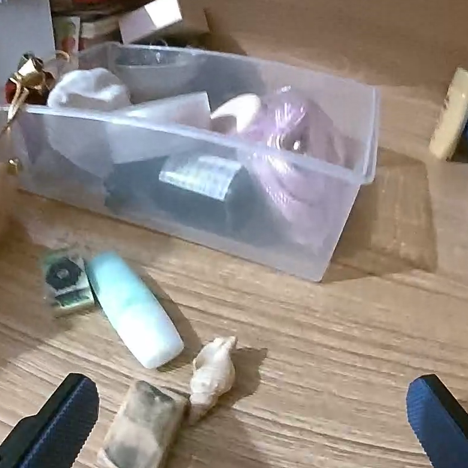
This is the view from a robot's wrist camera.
Once the picture is rotated 180 degrees, which would have the larger top-origin y pixel value, the small green packet near column 68, row 279 or the cream bottle near column 455, row 114?
A: the cream bottle B: the small green packet
A: the cream bottle
To pass between the cream bottle near column 455, row 114 and the mint tube near column 133, row 305 without going around either, which side of the cream bottle near column 455, row 114 should the fingers skim past, right or left?
A: left B: right
A: left
Seen by the camera, which item is not farther left, the seashell near column 213, row 370 or the small green packet near column 68, row 279?
A: the small green packet B: the seashell
B: the seashell
Assuming identical actual sizes, which would cover fewer pixels: the cream bottle near column 455, row 114 or the small green packet near column 68, row 279?
A: the small green packet B: the cream bottle
B: the cream bottle
Were the wrist camera rolled upside down about its lens axis, would the seashell near column 213, row 370 show up to the left or right of the mint tube near column 133, row 305?
A: left B: right
A: left
In a Ken Burns effect going from the grey-brown stone block near column 142, row 435 to the small green packet near column 68, row 279, does the view drift left or right?
A: left B: right
A: left
